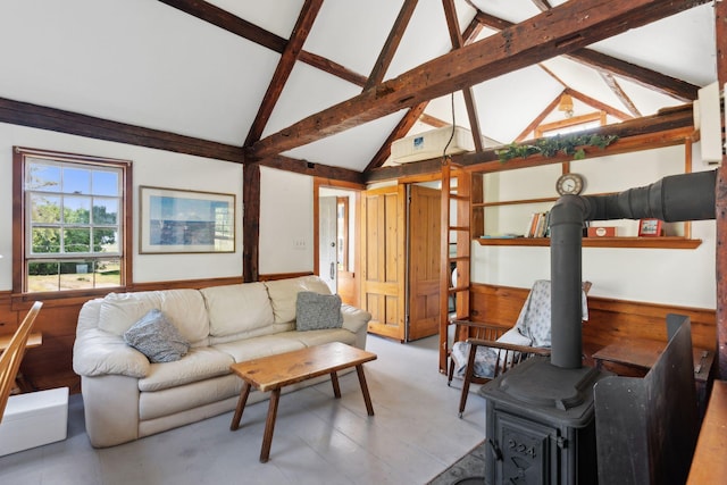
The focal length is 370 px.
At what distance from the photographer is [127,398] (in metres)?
2.40

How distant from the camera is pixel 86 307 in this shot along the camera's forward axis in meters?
2.91

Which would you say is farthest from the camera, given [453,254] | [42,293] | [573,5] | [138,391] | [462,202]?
[453,254]

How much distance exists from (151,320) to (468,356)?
2472 millimetres

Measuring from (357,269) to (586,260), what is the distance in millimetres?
3014

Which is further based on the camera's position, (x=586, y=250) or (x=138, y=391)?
(x=586, y=250)

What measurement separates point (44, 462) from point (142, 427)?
50 cm

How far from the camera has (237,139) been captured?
13.1ft

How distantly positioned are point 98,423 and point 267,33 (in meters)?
3.22

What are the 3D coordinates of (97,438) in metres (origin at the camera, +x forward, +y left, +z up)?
(2.32, 1.68, -1.24)

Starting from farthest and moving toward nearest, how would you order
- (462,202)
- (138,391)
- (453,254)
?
(453,254), (462,202), (138,391)

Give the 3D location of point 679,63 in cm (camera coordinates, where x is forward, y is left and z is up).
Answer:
(259, -222, 126)

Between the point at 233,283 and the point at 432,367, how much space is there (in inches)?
91.6

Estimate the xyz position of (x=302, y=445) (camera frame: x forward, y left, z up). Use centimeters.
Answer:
(240, 40, -132)

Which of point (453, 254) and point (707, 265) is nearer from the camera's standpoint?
point (707, 265)

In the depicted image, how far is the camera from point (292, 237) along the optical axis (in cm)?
455

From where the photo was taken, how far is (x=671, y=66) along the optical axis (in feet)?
8.82

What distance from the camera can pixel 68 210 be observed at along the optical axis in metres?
3.10

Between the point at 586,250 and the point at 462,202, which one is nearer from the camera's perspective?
the point at 586,250

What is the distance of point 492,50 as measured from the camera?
186 centimetres

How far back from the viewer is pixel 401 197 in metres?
4.92

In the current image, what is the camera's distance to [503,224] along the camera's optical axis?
3953mm

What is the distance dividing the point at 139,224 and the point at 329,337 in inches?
81.2
